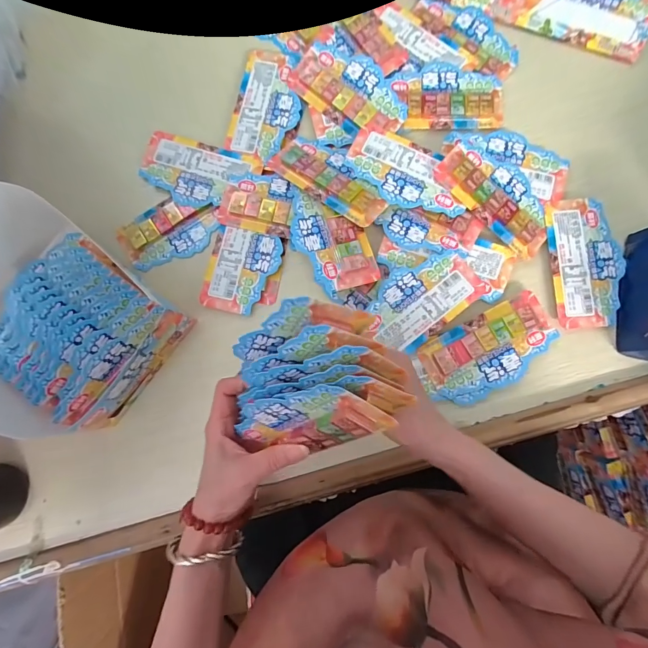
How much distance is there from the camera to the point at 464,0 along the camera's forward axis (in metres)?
0.45

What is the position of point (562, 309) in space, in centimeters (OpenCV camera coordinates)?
(26.3, -1.6, 40.3)

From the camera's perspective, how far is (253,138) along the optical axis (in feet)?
1.44

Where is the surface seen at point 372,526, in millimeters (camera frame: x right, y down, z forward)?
(37, 154, 277)

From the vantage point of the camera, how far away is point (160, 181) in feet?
1.44

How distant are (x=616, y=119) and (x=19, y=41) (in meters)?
0.75

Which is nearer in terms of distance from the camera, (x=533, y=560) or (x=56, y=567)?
(x=533, y=560)

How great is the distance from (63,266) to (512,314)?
48.0 cm

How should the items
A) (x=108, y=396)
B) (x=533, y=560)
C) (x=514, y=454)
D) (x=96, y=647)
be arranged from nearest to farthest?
(x=533, y=560) < (x=108, y=396) < (x=514, y=454) < (x=96, y=647)

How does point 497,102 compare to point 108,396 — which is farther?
point 497,102

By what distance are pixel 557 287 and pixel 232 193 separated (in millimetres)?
385

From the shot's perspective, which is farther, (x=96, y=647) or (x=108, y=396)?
(x=96, y=647)

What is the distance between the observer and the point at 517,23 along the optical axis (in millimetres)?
444

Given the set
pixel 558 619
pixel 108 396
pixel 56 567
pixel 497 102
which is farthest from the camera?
pixel 497 102

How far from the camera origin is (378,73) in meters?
0.43

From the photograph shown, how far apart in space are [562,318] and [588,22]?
0.36 m

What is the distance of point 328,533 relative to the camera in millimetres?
287

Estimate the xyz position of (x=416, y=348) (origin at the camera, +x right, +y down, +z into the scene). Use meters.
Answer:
(0.101, 0.026, 0.395)

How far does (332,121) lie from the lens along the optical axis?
440 mm

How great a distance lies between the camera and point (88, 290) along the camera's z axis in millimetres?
373

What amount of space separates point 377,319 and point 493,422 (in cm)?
16.5

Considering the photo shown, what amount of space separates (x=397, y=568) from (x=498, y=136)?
0.46 metres

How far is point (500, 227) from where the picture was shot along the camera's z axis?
40.7 cm
